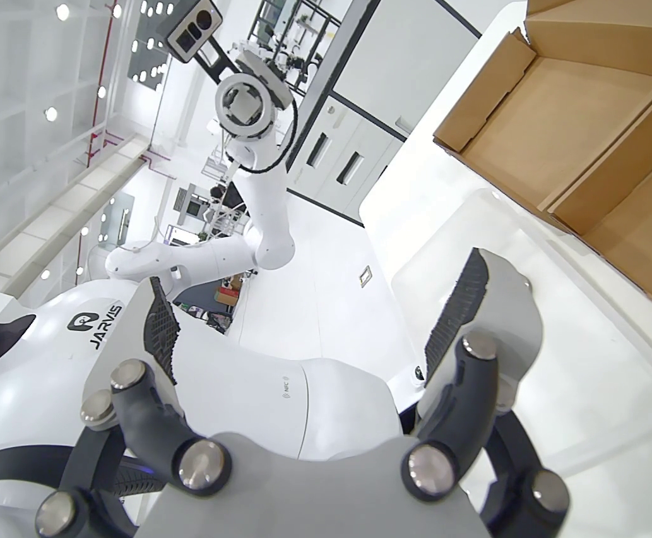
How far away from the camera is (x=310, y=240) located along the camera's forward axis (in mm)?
3796

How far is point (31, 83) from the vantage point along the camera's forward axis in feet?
12.468

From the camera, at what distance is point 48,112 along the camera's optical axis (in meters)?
4.277

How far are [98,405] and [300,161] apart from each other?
97.6 cm

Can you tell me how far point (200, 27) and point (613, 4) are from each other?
20.98 inches

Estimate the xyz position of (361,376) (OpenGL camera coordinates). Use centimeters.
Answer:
(6.1, -20.8, -58.8)

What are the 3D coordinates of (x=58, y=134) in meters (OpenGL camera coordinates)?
(-4.476, 2.218, -4.675)

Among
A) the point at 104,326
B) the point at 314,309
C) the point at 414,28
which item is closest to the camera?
the point at 104,326

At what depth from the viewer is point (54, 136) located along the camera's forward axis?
462.6 cm

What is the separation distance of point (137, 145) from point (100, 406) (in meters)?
7.326

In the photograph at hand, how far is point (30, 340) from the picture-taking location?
1.160 feet

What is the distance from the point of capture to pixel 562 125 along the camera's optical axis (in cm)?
42.2

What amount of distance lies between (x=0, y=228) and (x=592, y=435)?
655.7 centimetres

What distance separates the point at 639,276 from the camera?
0.289 m

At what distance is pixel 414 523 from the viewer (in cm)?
5.3

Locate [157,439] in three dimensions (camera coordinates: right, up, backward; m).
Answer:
(-0.036, -0.036, -0.062)

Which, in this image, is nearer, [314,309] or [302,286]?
[314,309]

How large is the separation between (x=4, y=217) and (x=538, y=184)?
6.458 metres

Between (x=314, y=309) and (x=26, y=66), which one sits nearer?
(x=314, y=309)

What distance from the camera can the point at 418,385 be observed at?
3.002 feet

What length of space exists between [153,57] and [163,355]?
704.6 centimetres

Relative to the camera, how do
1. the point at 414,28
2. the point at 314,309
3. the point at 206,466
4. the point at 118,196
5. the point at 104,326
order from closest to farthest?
the point at 206,466 < the point at 104,326 < the point at 414,28 < the point at 314,309 < the point at 118,196

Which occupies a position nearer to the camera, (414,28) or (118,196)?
(414,28)
